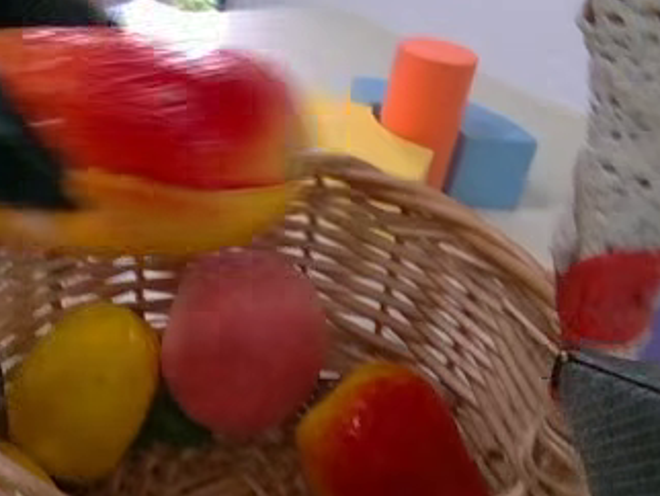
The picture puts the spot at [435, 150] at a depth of 51.1 centimetres.
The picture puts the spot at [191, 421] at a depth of 27.8 centimetres.
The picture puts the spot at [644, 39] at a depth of 14.2 centimetres.
